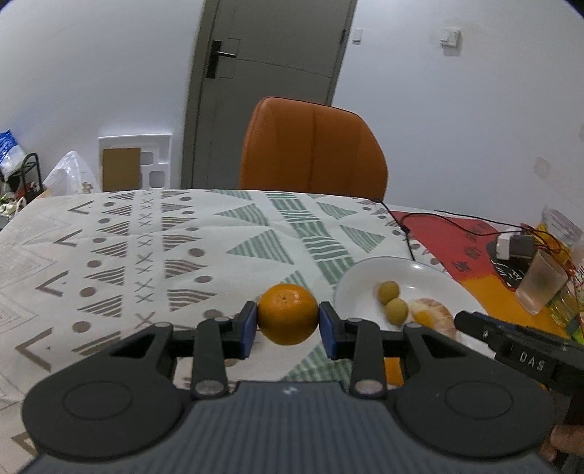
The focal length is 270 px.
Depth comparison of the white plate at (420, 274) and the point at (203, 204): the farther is the point at (203, 204).
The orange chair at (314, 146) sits 76 cm from the camera.
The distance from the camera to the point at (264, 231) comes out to 37 cm.
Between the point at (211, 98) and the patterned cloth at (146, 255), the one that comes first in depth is the patterned cloth at (146, 255).
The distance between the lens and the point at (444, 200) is 93 cm.
